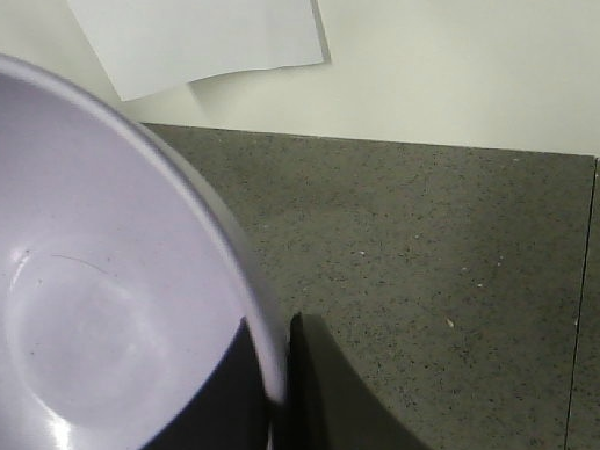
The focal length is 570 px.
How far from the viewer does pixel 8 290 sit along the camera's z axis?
0.501 feet

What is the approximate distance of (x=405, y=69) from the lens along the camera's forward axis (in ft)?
1.70

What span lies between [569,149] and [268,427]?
20.33 inches

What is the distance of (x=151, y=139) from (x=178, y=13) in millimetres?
446

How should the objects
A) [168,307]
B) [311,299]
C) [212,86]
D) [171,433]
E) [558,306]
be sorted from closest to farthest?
[171,433] < [168,307] < [558,306] < [311,299] < [212,86]

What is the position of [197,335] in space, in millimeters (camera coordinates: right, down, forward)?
(-24, 27, 138)

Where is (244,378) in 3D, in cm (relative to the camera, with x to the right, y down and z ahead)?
(-0.8, 2.4, 8.9)

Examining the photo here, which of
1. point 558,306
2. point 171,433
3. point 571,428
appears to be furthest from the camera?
point 558,306

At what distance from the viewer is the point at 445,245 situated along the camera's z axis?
51.2 centimetres

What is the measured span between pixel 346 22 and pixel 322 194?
170mm

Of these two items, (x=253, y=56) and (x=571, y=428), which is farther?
(x=253, y=56)

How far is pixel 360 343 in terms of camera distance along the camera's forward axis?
479 mm

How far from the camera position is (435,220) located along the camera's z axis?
52.9cm

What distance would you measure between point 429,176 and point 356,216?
0.08 metres

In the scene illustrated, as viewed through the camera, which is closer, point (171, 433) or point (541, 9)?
point (171, 433)

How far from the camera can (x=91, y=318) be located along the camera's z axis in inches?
5.91

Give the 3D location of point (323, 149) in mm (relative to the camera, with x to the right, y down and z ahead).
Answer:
(26, -82, 622)

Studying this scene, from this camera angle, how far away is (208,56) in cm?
55.0

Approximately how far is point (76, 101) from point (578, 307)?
0.44 metres

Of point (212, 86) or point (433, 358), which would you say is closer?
point (433, 358)

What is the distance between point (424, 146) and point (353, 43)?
135 millimetres

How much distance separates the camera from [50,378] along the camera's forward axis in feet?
0.51

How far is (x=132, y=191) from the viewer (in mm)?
128
